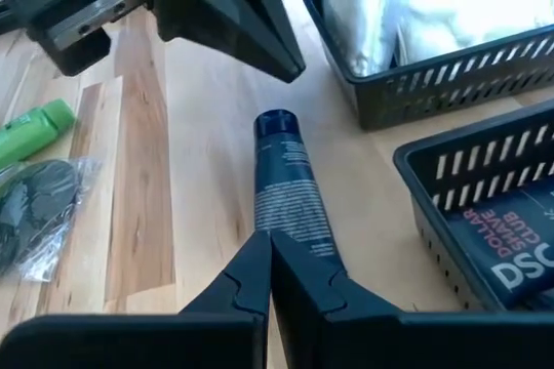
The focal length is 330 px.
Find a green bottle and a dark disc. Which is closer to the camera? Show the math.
Green bottle: pixel (33, 131), depth: about 27.5 cm
Dark disc: pixel (28, 206), depth: about 23.9 cm
Comparison: 23.9 < 27.5
Closer to the camera: dark disc
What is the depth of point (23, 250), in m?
0.219
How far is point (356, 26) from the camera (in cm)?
19.4
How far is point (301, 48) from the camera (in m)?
0.291
